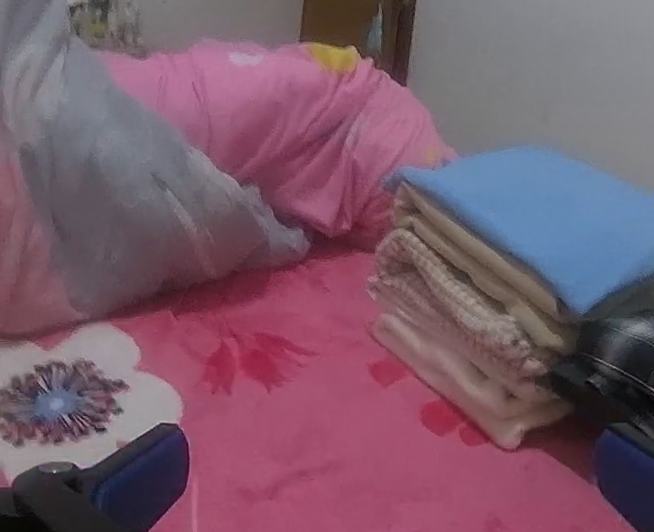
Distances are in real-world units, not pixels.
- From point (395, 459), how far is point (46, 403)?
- roughly 322 mm
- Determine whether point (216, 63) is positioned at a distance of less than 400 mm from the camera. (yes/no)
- no
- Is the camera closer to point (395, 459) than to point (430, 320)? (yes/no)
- yes
